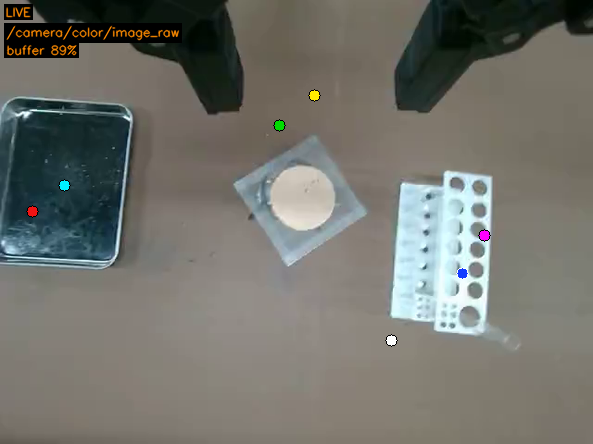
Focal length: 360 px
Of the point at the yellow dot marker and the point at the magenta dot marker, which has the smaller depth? The point at the magenta dot marker is closest.
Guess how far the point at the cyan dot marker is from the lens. About 566 millimeters.
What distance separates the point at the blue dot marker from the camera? 486 millimeters.
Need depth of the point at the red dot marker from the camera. Estimated at 558 millimeters.
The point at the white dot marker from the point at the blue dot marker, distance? Looks like 161 millimeters.
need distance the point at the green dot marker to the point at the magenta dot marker About 355 millimeters, straight-line.
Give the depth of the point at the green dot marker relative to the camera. Its depth is about 598 millimeters.
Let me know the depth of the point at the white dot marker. 566 millimeters.
